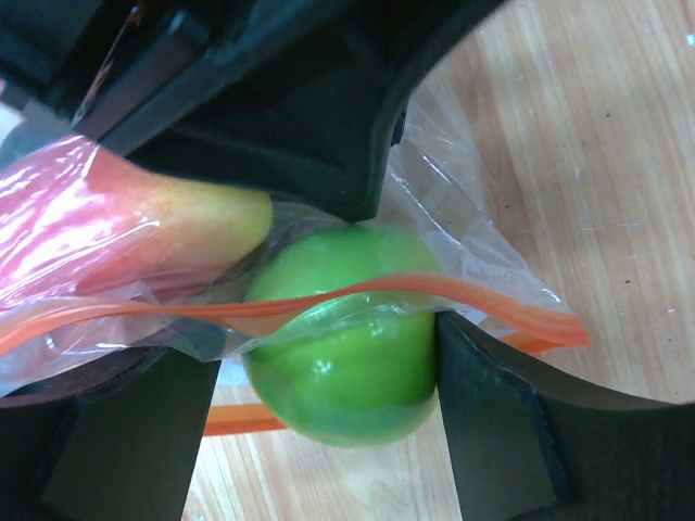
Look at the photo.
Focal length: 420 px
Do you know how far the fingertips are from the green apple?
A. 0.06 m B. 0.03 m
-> B.
